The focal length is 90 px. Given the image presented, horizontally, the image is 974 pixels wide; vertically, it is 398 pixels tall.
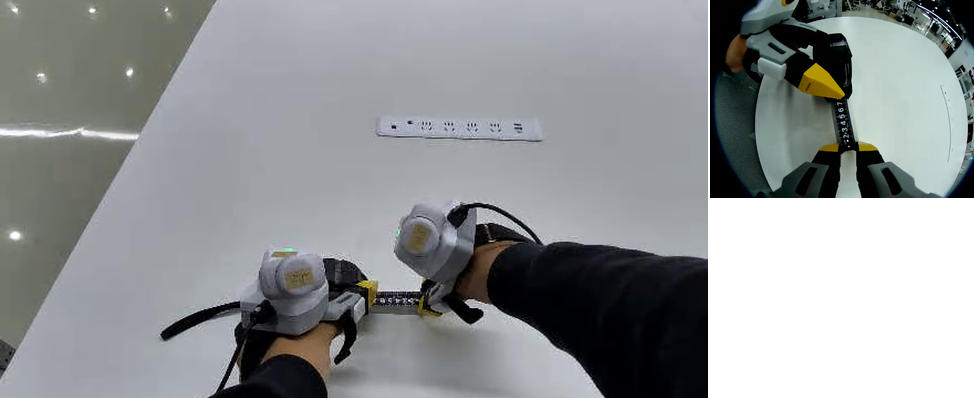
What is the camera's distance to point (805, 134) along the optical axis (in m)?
0.13

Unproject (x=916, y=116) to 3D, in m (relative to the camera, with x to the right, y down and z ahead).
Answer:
(0.148, 0.031, 0.136)

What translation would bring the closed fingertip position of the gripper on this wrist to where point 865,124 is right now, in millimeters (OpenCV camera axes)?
(28, -25, 8)

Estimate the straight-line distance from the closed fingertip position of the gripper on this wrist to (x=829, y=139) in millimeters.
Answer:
29

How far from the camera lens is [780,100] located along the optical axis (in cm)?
14.7

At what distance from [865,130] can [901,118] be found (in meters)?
0.07

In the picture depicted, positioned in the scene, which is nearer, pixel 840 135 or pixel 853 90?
pixel 840 135

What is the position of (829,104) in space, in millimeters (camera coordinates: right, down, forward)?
(-27, 6, 144)

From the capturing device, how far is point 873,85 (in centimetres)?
15.6

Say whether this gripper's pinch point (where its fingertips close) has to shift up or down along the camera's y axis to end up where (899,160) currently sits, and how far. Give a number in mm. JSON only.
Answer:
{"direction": "down", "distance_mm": 46}

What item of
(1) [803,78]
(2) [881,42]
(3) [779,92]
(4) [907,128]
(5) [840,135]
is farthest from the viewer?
(2) [881,42]

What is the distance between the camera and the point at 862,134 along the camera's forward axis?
0.13m

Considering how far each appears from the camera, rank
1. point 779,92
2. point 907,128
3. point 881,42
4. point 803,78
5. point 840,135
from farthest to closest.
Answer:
point 881,42
point 779,92
point 907,128
point 840,135
point 803,78

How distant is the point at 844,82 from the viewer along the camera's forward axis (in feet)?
0.33

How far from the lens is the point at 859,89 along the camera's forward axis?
0.15 m

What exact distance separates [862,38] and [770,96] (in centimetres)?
29.8

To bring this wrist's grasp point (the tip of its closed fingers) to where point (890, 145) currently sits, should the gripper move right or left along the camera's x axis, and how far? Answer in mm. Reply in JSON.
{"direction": "right", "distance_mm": 74}

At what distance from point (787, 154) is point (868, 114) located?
0.17 metres

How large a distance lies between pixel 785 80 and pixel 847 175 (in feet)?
0.75

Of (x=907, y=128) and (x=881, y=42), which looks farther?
(x=881, y=42)

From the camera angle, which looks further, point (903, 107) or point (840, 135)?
point (903, 107)

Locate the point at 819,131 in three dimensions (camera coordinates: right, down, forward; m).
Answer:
(-0.041, 0.047, 0.131)

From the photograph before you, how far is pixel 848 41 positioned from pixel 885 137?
0.24m

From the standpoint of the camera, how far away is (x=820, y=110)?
0.14m

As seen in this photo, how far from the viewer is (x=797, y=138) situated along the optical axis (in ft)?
0.41

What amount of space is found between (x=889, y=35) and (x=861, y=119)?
0.33m

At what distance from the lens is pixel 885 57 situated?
0.18 meters
